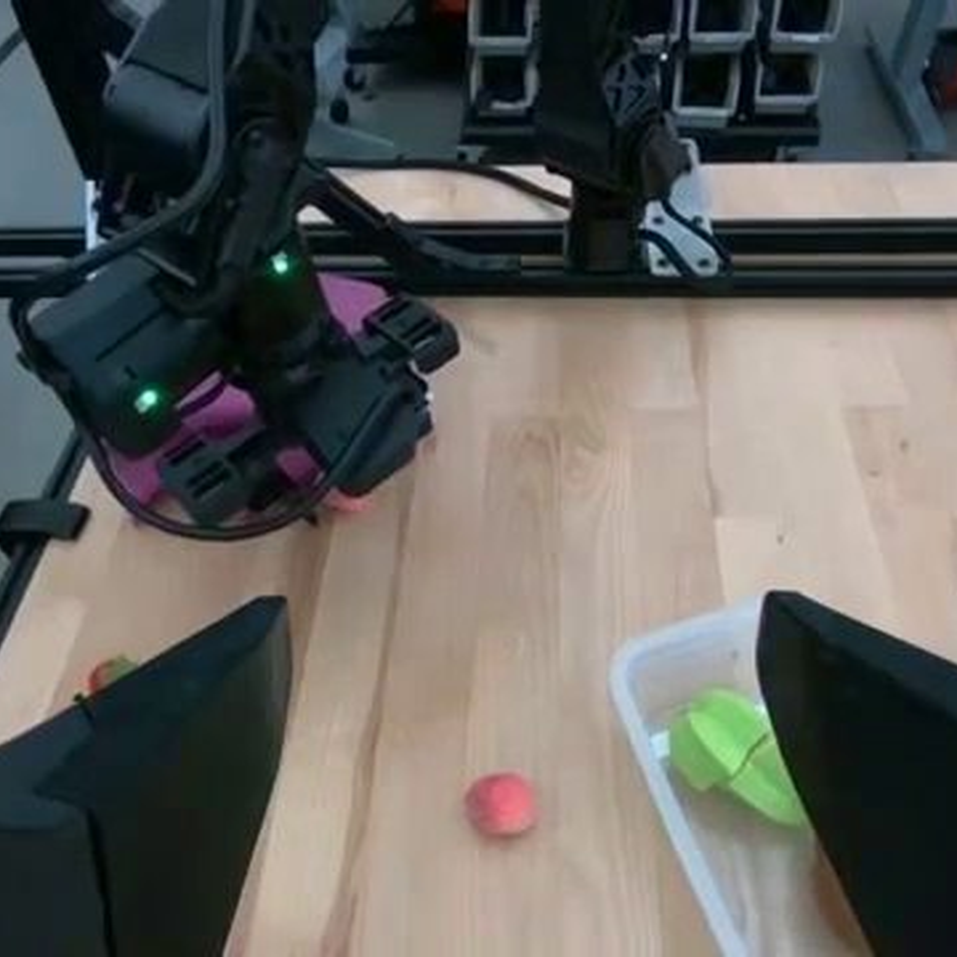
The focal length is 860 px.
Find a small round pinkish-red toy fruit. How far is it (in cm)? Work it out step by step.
Position in the image: (498, 798)
Edge pixels: (466, 805), (532, 805)
Size in pixels = 532 - 466 = 66 px
Actual size ~ 3.2 cm
Depth = focal length * actual size / size in pixels = 860 * 3.2 / 66 = 41.7 cm
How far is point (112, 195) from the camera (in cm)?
38.0
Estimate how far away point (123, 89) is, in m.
0.336
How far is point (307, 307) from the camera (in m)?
0.416
